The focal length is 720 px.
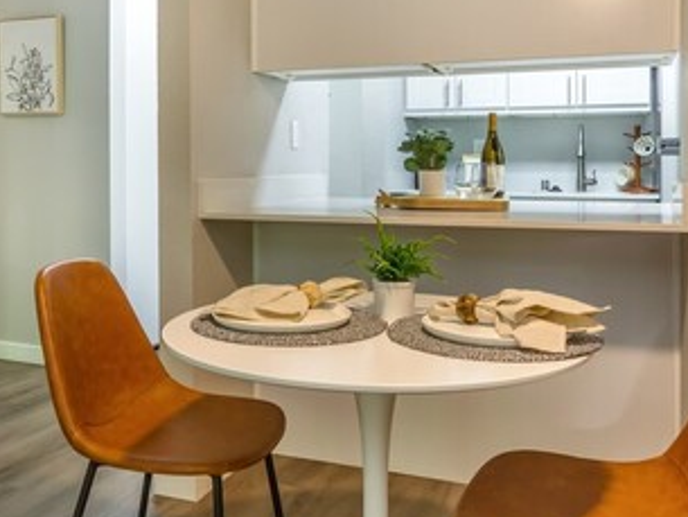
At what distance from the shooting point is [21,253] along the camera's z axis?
4.13m

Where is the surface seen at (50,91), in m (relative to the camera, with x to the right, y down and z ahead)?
(-1.64, -0.94, 3.94)

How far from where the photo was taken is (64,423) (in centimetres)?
164

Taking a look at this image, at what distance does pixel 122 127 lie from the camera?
4.00 meters

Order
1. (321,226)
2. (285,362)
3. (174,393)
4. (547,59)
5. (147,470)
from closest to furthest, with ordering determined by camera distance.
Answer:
1. (285,362)
2. (147,470)
3. (174,393)
4. (547,59)
5. (321,226)

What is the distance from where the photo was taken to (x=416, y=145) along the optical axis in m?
2.28

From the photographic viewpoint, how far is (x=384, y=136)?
4481 millimetres

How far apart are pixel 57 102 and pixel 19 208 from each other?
0.66 m

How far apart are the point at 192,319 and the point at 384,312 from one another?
44 cm

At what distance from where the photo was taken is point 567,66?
2411 millimetres

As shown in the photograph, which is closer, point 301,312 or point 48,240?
point 301,312

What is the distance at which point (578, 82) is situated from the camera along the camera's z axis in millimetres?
4249

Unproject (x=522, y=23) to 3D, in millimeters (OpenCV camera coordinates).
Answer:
(585, -773, 2315)

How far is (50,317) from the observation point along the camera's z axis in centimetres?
167

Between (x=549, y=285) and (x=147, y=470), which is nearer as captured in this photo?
(x=147, y=470)

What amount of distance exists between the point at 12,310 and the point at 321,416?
7.40 ft

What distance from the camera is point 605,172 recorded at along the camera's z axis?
4.53 metres

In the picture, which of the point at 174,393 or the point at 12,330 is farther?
the point at 12,330

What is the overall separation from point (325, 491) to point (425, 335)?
4.28 feet

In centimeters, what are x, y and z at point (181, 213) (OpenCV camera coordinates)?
(-56, -16, 247)

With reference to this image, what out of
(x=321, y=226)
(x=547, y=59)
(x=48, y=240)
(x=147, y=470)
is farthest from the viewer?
(x=48, y=240)

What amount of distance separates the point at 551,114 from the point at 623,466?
323 cm

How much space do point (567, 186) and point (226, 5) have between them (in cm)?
282
